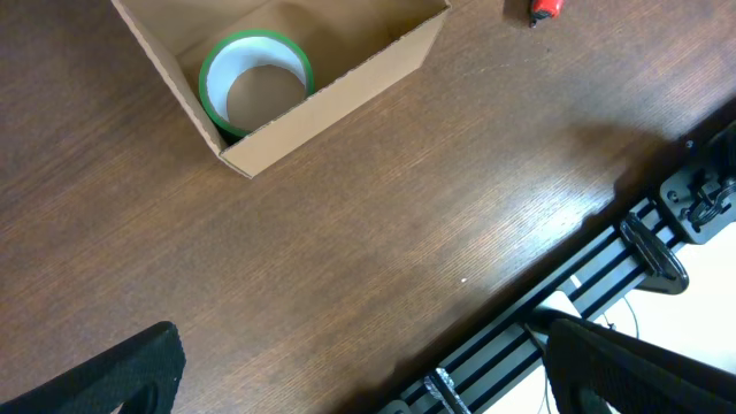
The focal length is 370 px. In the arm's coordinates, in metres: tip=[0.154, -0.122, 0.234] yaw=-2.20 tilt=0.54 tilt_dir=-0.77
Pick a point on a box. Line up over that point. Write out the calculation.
Box: at (363, 39)
Where the gripper would land: (345, 264)
Error right in the image ≈ 0.013 m
Error up in the image ≈ 0.213 m
Image right, in the arm's axes = (cos(yaw), sin(yaw)) = (cos(-2.20), sin(-2.20)) = (-0.589, -0.808)
Image up, in the arm's axes = (-sin(yaw), cos(yaw)) = (0.808, -0.589)
Move = error right × image right + error up × image up = 0.013 × (-0.589, -0.808) + 0.213 × (0.808, -0.589) = (0.164, -0.136) m
New position = tip + move = (0.154, -0.122) + (0.164, -0.136) = (0.318, -0.258) m
Distance to move = √(0.164² + (-0.136)²) = 0.213 m
Lined up already (within 0.02 m)? 0.213 ≥ 0.02, so no
